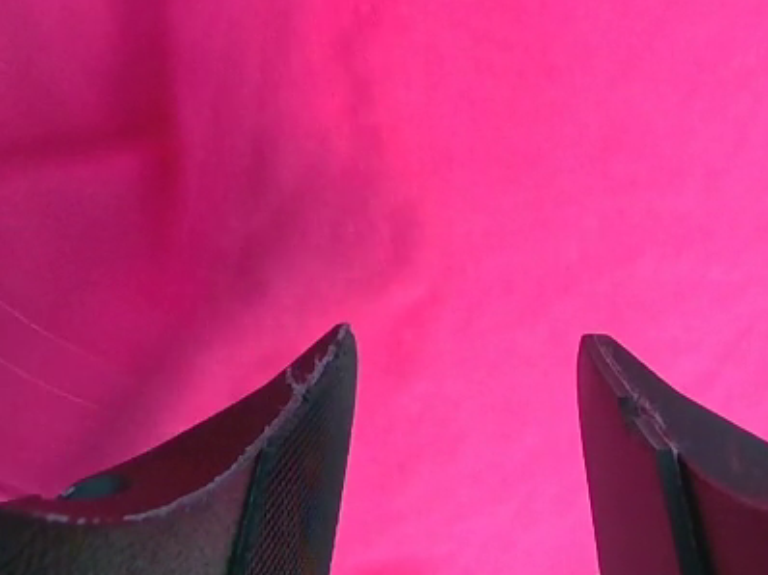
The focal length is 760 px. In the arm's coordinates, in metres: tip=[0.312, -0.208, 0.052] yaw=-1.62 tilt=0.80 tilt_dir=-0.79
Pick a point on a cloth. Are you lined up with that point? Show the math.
Cloth: at (479, 74)
Spot straight below the gripper: (380, 287)
Error right in the image ≈ 0.027 m
Error up in the image ≈ 0.047 m
Image right, in the arm's axes = (cos(yaw), sin(yaw)) = (cos(-1.62), sin(-1.62)) = (-0.049, -0.999)
Image up, in the arm's axes = (-sin(yaw), cos(yaw)) = (0.999, -0.049)
Move = error right * image right + error up * image up = 0.027 * (-0.049, -0.999) + 0.047 * (0.999, -0.049) = (0.046, -0.029) m
Target = tip + move = (0.312, -0.208) + (0.046, -0.029) = (0.358, -0.237) m
Length of the move = sqrt(0.046^2 + (-0.029)^2) = 0.054 m
Lined up (within 0.02 m)? 0.054 >= 0.02, so no
